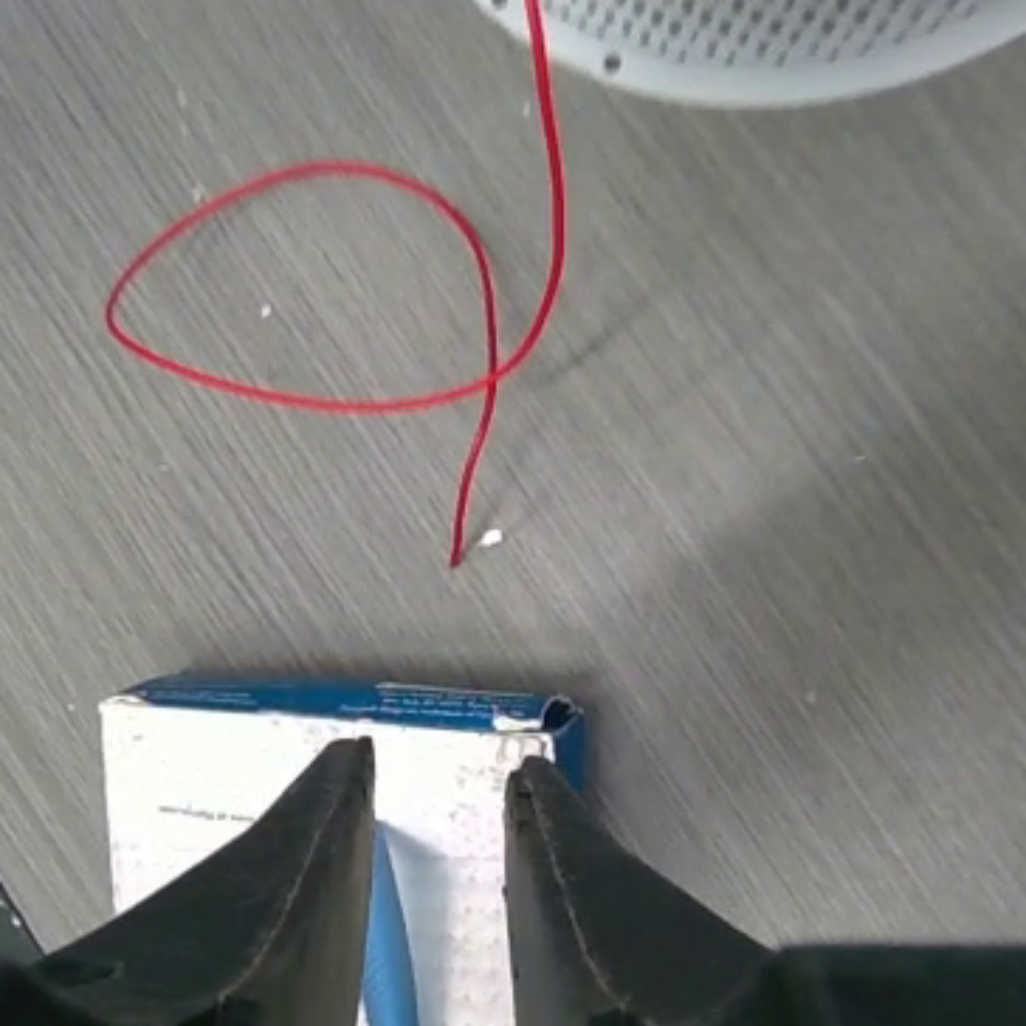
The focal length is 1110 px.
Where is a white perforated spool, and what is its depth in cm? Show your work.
Position in the image: (737, 35)
Edges: (548, 35), (1018, 35)
Size in pixels = 1018 - 548 = 470 px
Physical size ≈ 9.4 cm
Distance = focal length * physical size / size in pixels = 1110 * 9.4 / 470 = 22.2 cm
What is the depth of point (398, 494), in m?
0.271
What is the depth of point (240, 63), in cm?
26.5
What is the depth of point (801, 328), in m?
0.234
